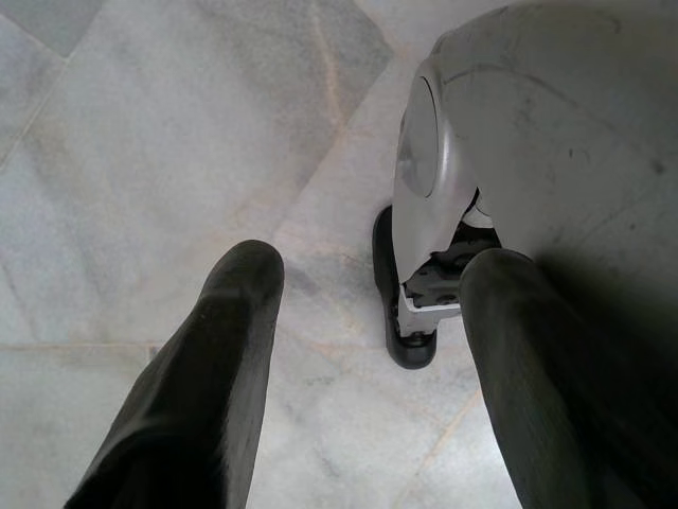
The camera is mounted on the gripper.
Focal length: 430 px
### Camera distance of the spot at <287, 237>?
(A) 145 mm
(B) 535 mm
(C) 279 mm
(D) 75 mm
(B)

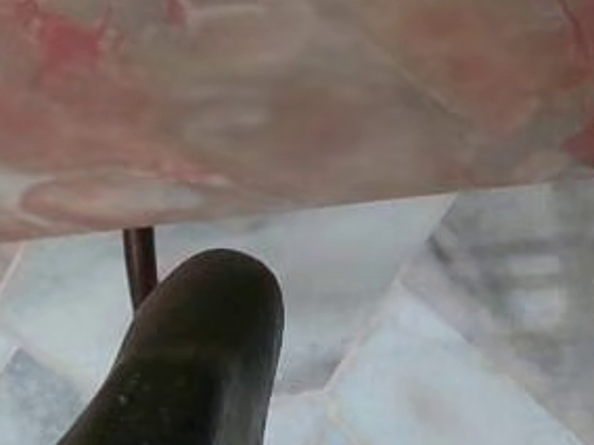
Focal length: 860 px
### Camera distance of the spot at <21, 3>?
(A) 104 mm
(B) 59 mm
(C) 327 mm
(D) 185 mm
(C)

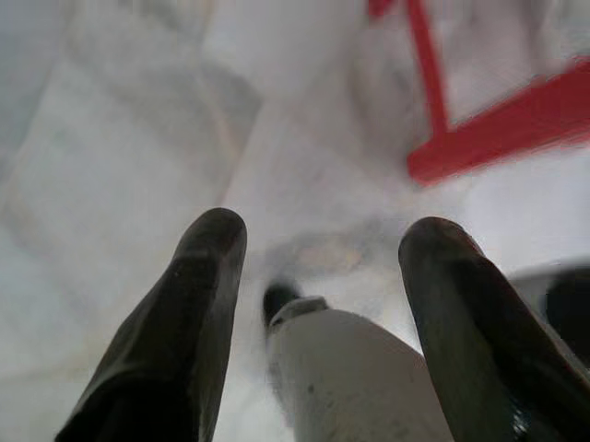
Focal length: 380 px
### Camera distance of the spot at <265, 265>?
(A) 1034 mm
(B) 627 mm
(B)

